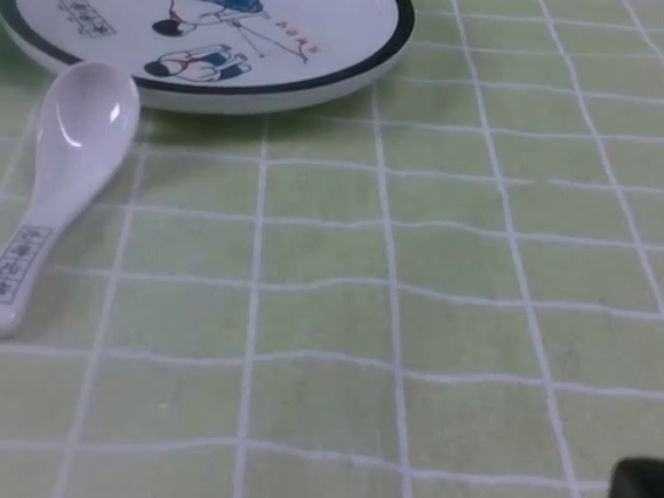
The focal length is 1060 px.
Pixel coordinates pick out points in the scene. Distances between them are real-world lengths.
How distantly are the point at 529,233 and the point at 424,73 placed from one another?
0.428 feet

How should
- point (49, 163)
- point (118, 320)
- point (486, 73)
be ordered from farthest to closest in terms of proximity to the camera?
1. point (486, 73)
2. point (49, 163)
3. point (118, 320)

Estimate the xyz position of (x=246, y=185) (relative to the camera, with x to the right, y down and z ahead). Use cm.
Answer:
(-3.3, -2.4, 40.7)

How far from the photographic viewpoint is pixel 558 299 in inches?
14.60

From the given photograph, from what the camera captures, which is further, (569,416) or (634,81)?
(634,81)

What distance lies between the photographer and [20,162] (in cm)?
40.5

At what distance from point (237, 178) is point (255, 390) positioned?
119 millimetres

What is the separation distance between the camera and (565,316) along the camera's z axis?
36.2cm

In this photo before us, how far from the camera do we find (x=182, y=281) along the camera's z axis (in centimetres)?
35.5

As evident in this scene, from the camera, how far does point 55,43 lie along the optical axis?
0.46 m

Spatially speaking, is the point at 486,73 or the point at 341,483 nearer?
the point at 341,483

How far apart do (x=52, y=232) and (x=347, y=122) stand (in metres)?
0.15

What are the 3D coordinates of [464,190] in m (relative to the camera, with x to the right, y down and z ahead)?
(0.052, -0.023, 0.421)

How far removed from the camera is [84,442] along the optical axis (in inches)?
11.55

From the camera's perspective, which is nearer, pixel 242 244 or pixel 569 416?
pixel 569 416

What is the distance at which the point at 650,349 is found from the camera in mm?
353

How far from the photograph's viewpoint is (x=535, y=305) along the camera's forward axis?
0.37 meters

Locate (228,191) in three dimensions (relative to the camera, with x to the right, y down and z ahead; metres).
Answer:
(-0.039, -0.022, 0.403)

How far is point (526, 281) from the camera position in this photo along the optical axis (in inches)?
14.83

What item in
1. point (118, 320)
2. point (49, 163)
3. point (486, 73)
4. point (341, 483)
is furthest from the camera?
point (486, 73)

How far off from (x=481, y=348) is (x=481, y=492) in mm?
62

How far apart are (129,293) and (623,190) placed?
0.681 feet

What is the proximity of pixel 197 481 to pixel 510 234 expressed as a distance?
0.17 m
